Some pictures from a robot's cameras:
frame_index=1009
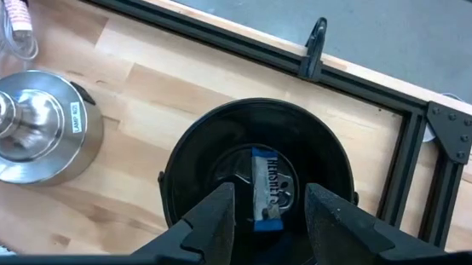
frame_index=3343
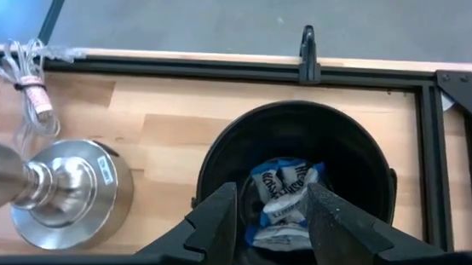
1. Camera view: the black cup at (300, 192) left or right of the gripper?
right
